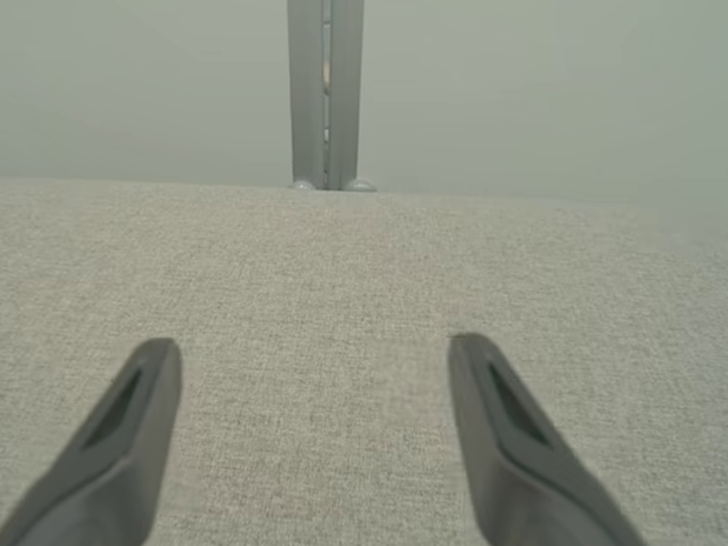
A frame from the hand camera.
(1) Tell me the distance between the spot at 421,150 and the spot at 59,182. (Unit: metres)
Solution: 0.410 m
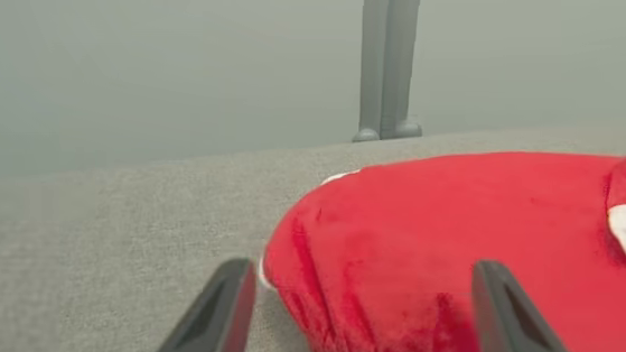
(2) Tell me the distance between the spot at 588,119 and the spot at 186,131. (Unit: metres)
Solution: 0.601 m
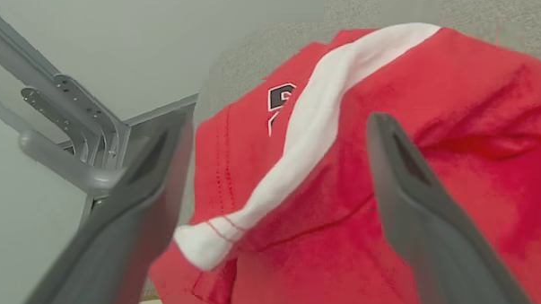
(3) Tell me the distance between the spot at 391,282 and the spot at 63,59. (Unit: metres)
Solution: 0.760 m
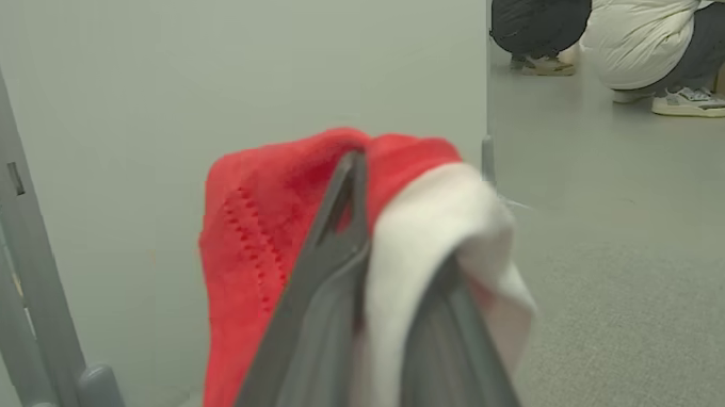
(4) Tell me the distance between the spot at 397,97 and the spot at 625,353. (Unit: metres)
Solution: 0.598 m
